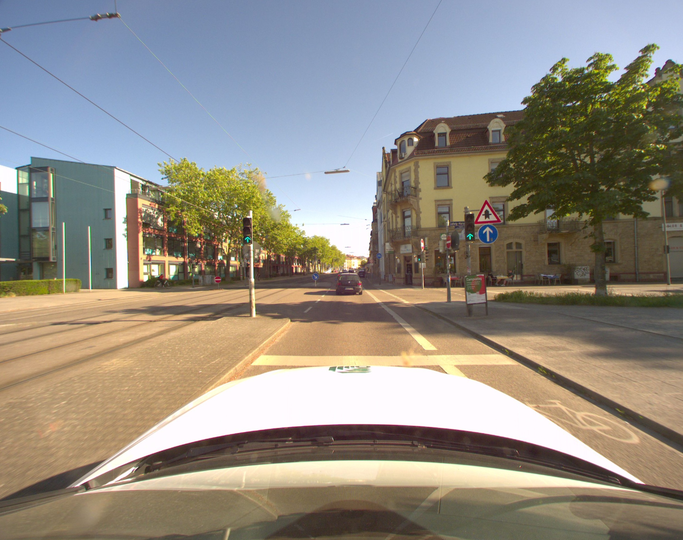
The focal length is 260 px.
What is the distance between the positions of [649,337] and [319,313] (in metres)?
7.98

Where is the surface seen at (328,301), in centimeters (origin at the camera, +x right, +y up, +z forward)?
(-90, -164, 1274)

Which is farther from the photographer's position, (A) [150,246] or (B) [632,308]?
(A) [150,246]

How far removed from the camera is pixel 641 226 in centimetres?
2054

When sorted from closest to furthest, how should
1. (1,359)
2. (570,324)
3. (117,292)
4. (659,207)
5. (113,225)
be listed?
1. (1,359)
2. (570,324)
3. (659,207)
4. (117,292)
5. (113,225)

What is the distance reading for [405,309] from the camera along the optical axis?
33.0ft

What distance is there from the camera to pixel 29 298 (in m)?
19.0

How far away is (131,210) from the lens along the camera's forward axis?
29.0m

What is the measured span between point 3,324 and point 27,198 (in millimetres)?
39271

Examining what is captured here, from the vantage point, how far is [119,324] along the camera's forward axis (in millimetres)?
7726

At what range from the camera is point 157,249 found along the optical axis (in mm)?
32799

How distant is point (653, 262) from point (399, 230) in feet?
66.0

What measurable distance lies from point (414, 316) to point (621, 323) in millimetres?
4867

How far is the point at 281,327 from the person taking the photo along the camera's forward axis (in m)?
6.55

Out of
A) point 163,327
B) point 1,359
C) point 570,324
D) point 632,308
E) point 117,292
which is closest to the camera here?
point 1,359

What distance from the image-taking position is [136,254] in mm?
28868

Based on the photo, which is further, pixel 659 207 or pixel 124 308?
pixel 659 207

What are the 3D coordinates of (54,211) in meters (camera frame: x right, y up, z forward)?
(-32.31, 6.25, 28.27)

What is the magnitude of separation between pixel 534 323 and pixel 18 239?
2054 inches

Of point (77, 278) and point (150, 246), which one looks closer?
point (77, 278)

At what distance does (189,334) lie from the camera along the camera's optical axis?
5.75 m

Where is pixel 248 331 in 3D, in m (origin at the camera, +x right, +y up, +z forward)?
(-2.29, -1.46, 6.02)

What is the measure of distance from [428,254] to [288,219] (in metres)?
38.5
